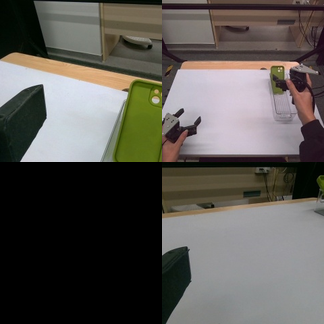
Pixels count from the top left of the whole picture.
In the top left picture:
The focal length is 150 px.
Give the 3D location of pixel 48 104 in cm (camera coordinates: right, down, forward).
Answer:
(-8.1, 6.1, 38.3)

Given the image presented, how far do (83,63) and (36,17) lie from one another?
0.66m

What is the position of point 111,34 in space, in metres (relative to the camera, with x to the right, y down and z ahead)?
(0.348, -0.533, 1.657)

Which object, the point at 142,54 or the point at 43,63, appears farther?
the point at 142,54

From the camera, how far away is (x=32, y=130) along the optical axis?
81 millimetres

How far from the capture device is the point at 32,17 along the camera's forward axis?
143.8 centimetres

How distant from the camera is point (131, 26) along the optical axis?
128.1 cm

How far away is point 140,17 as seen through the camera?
1.19 metres

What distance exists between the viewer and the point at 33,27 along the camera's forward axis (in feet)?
4.93

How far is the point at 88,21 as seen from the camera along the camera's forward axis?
1.43 m

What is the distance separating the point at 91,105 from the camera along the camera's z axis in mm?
360

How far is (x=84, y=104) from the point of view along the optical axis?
1.205 ft

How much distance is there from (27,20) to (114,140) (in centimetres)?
148.0

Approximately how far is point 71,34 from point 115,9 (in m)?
0.56

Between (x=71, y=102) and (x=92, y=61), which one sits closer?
(x=71, y=102)

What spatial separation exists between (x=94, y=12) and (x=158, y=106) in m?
1.30
